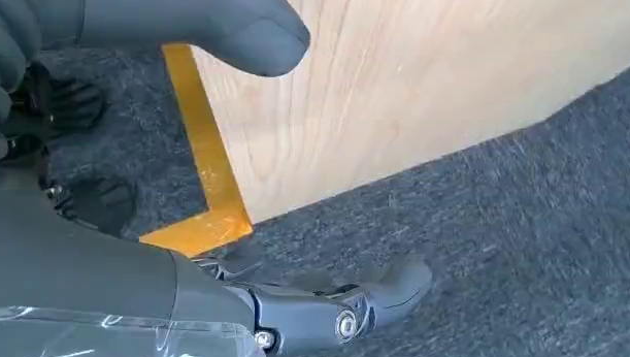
(1) What's the z-distance of the surface at <301, 268> from the camera?
[A] 293.6 centimeters
[B] 33.4 centimeters
[C] 142.2 centimeters
[D] 68.9 centimeters
Solution: [D]
(2) How far does the surface at <301, 268> sit from the surface at <385, 190>?
[A] 29.8 centimeters
[B] 18.2 centimeters
Solution: [B]
(3) Next, the distance between the surface at <302, 272> and the surface at <206, 90>.
[A] 81.3 centimeters
[B] 47.2 centimeters
Solution: [B]
(4) dist the surface at <470, 201> to the surface at <258, 253>?
[A] 7.7 centimeters
[B] 34.9 centimeters
[C] 16.4 centimeters
Solution: [B]
(5) Tell me how far into the scene the surface at <302, 272> sits, measured from the camera.
[A] 68.7 centimeters
[B] 44.1 centimeters
Solution: [A]
